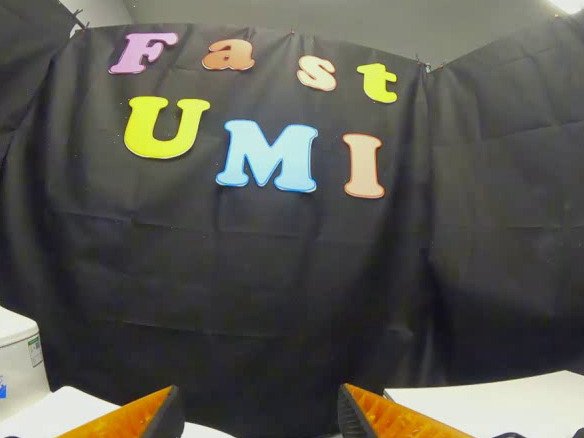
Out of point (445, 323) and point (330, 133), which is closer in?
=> That would be point (445, 323).
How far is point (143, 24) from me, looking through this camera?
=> Around 117.4 centimeters.
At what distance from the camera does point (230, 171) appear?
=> 115.1 centimeters from the camera.
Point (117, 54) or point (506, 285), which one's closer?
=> That's point (506, 285).
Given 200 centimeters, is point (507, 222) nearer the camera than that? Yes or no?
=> Yes
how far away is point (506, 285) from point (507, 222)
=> My estimate is 23.9 centimeters.
